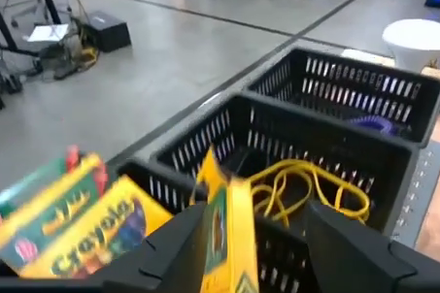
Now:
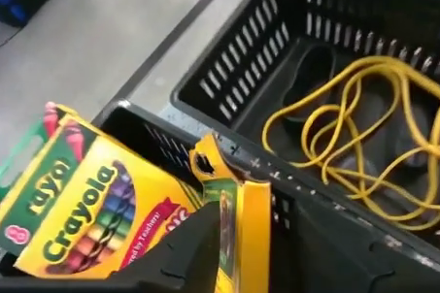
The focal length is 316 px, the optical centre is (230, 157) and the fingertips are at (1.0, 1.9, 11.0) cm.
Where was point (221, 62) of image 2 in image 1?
[188, 145]
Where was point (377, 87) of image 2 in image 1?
[297, 183]
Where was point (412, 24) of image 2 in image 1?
[321, 142]
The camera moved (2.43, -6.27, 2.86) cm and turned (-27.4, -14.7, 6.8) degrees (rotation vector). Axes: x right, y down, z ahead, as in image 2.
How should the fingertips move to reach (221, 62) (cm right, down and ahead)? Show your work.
Same point in image 1: (188, 145)
Lens distortion: small
Corrected for the turn = (188, 145) rotated by (27.4, 14.7, -6.8) degrees = (259, -22)
Shift in y = -22 − 62 = -84 px
Pixels from centre = -22 − 157 = -179 px
Depth = (focal length × move down − pixels from centre × move ahead) / shift = (316 × (-6.27) − (-179) × 2.86) / (-84) = (-1981.32 − (-511.94)) / (-84) = -1469.38 / (-84) = 17.5 cm
Right of the camera = (x − centre x) × depth / focal length = (221 − 230) × 17.5 / 316 = -0.5 cm
Down from the camera = (y − centre y) × depth / focal length = (62 − 157) × 17.5 / 316 = -5.3 cm
From the fingertips = (right, down, depth) − fingertips = (-0.5, -5.3, 17.5) − (1.0, 1.9, 11.0) = (-1.5, -7.2, 6.5) cm
Between the fingers? no
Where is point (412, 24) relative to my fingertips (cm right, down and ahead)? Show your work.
Same point in image 1: (321, 142)
Lens distortion: small
Corrected for the turn = (321, 142) rotated by (27.4, 14.7, -6.8) degrees = (432, -62)
Shift in y = -62 − 24 = -86 px
Pixels from centre = -62 − 157 = -219 px
Depth = (focal length × move down − pixels from centre × move ahead) / shift = (316 × (-6.27) − (-219) × 2.86) / (-86) = (-1981.32 − (-626.34)) / (-86) = -1354.98 / (-86) = 15.8 cm
Right of the camera ≈ 9.3 cm
Down from the camera ≈ -6.7 cm
From the fingertips = (right, down, depth) − fingertips = (9.3, -6.7, 15.8) − (1.0, 1.9, 11.0) = (8.3, -8.6, 4.8) cm
Between the fingers? no
